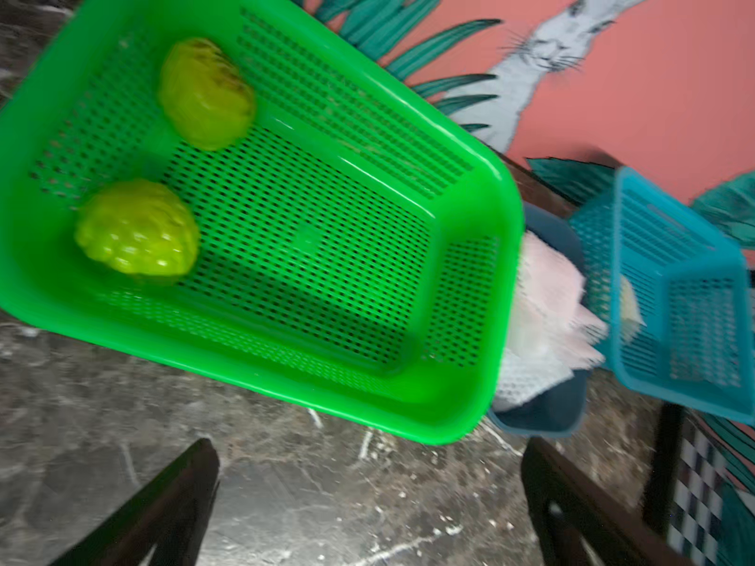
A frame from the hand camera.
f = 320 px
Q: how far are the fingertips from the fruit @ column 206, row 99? 0.256 m
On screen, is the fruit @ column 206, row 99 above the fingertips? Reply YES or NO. YES
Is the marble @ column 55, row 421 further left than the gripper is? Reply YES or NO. YES
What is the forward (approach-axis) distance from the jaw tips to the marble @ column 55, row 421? 0.102 m
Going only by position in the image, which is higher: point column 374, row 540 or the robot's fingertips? the robot's fingertips
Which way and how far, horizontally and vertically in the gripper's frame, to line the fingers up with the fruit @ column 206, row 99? left: 0.120 m, up: 0.090 m
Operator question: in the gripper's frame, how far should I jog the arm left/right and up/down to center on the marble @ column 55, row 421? left: 0.231 m, down: 0.109 m
